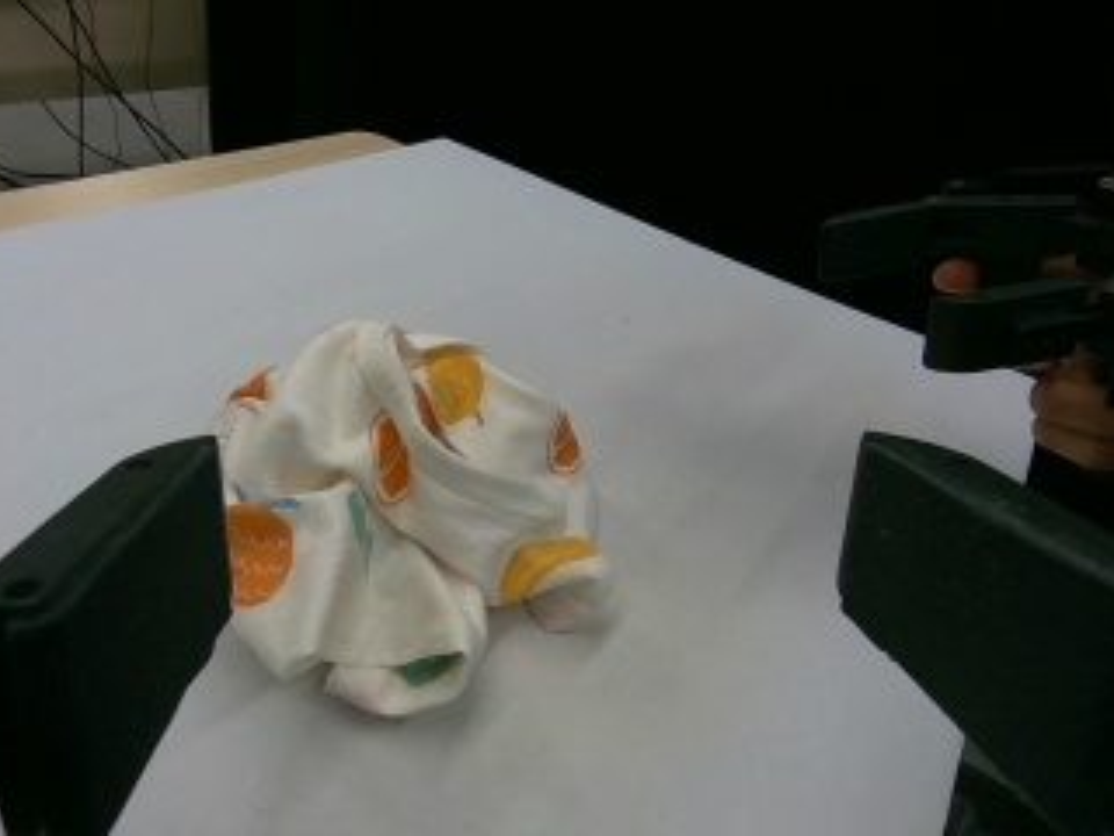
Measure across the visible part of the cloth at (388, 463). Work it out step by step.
Real size ≈ 12.3 cm
Edges: (355, 322), (446, 702)
Size in the image = √((446 − 355)² + (702 − 322)²) = 391 px
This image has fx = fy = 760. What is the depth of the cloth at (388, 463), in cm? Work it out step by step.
Distance = focal length × real size ÷ size in the image = 760 × 12.3 ÷ 391 = 23.9 cm
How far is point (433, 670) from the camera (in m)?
0.23
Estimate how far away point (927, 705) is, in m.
0.26
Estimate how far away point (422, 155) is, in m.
0.65
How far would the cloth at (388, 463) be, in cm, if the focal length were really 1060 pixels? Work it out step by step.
Distance = focal length × real size ÷ size in the image = 1060 × 12.3 ÷ 391 = 33.3 cm
